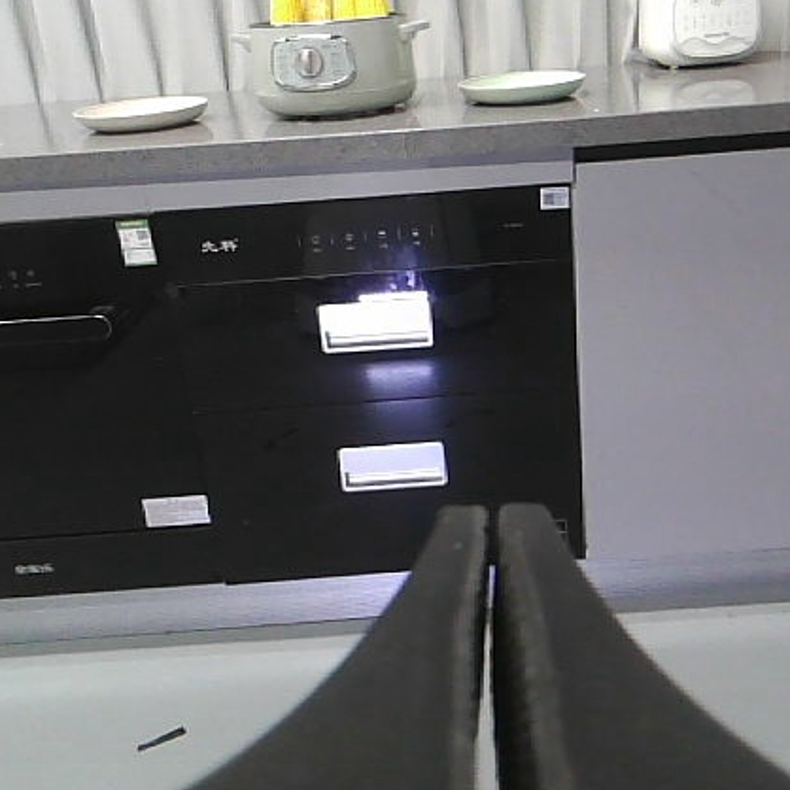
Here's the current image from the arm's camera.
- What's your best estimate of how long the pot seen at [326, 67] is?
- 0.23 m end to end.
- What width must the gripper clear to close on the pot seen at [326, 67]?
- About 0.12 m across.
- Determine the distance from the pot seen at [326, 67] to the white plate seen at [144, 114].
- Somewhere around 0.28 m.
